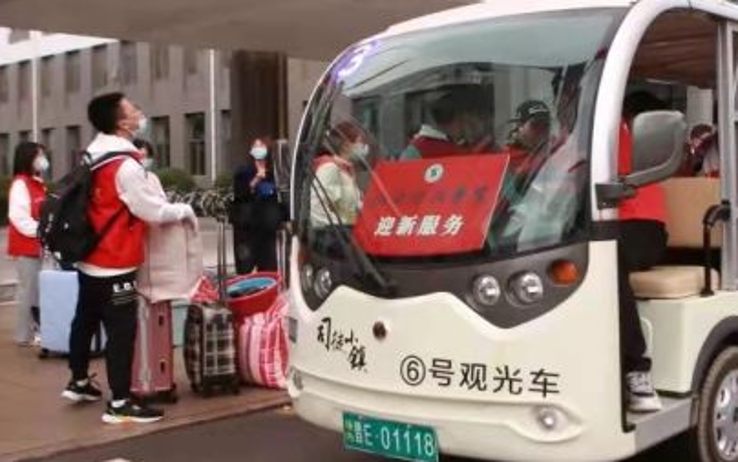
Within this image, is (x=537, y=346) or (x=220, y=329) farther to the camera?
(x=220, y=329)

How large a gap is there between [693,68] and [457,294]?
9.08 ft

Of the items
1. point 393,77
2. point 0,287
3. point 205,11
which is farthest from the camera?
point 205,11

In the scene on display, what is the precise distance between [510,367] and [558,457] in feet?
1.24

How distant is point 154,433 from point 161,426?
0.09 metres

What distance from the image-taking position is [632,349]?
3.87 metres

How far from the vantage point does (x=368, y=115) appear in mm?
4596

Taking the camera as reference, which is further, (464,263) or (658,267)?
(658,267)

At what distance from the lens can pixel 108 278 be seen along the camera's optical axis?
234 inches

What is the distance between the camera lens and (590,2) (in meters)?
4.15

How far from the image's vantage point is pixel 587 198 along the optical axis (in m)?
3.71

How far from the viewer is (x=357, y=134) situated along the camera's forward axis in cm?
458

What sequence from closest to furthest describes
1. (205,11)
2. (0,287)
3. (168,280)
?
(168,280) < (0,287) < (205,11)

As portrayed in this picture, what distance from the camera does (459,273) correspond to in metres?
3.87

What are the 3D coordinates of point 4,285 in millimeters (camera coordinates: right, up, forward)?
(-3815, -578, 11141)

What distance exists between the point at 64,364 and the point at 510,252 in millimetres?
5177

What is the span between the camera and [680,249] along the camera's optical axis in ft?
17.0

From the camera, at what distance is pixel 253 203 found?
40.0 ft

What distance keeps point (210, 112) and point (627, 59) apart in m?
31.8

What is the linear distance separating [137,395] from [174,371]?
2.87 feet

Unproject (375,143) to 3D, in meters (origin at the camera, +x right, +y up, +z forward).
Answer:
(0.03, 0.40, 4.50)

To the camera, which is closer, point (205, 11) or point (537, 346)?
point (537, 346)

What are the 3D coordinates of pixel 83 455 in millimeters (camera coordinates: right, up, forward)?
(-1526, -1217, 5639)
